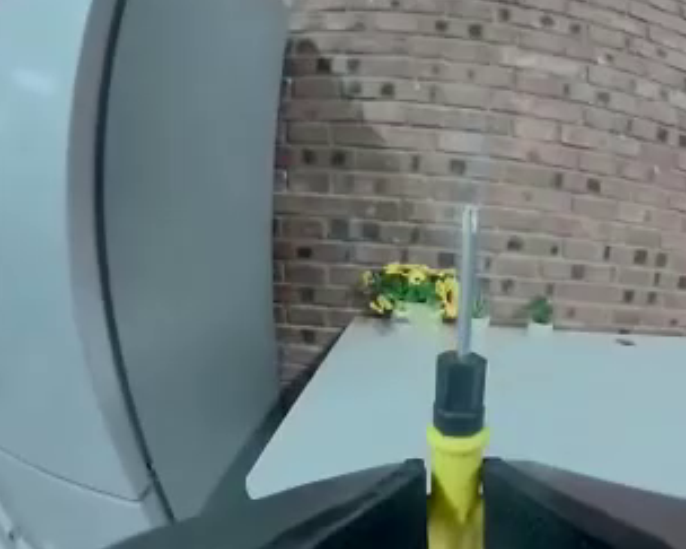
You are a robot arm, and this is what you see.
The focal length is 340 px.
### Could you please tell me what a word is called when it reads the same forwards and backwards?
A word that reads the same forwards and backwards is called a palindrome.

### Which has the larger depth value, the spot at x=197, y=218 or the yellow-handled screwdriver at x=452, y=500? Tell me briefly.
The farther one is the spot at x=197, y=218.

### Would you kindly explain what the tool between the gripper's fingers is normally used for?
It is normally used for turning screws to tighten or loosen them.

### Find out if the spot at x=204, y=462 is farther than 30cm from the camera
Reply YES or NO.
YES

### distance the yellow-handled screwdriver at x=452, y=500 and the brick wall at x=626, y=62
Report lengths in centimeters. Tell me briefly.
Somewhere around 105.1cm.

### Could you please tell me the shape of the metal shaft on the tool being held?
The metal shaft is long, thin and straight, like a slender rod.

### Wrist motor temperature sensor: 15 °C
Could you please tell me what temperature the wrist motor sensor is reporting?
The wrist motor temperature sensor is reporting 15 °C.

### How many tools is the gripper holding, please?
Just one tool.

